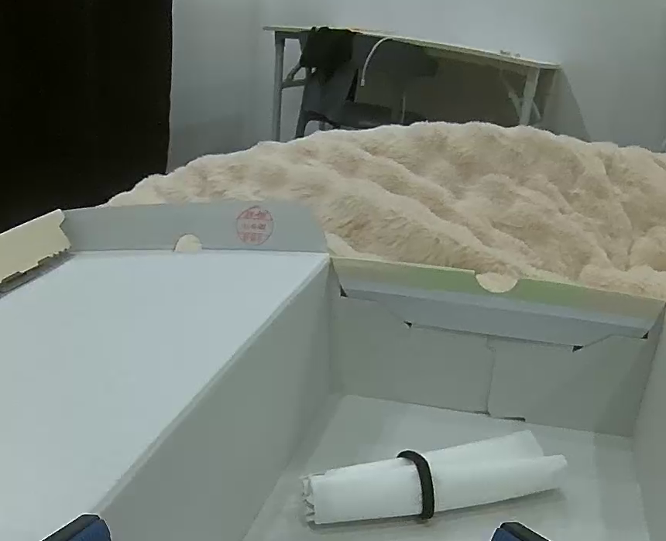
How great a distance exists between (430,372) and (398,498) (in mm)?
142

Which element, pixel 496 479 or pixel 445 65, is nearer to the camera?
pixel 496 479

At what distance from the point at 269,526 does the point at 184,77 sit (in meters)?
2.347

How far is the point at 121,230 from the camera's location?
500mm

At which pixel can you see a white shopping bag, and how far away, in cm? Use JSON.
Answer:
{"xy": [496, 475], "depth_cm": 34.1}

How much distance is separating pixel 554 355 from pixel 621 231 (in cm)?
50.5

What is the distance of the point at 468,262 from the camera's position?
631mm

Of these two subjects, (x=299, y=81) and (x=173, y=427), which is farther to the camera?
(x=299, y=81)

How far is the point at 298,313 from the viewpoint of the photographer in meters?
0.383

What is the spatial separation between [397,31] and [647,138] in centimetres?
110.1

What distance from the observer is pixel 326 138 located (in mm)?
818

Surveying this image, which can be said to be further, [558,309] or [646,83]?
[646,83]

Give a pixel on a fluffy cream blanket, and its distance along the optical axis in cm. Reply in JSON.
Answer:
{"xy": [592, 224], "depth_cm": 79.5}

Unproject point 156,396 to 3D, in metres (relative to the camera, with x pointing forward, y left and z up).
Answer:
(0.258, 0.082, -0.057)

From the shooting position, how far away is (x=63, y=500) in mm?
186

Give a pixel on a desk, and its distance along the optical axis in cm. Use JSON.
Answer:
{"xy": [424, 40], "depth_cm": 182.0}

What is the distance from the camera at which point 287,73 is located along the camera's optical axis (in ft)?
7.440

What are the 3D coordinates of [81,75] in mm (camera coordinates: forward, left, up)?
(1852, 856, 726)

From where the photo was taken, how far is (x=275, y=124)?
230.1cm

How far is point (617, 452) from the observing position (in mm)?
399
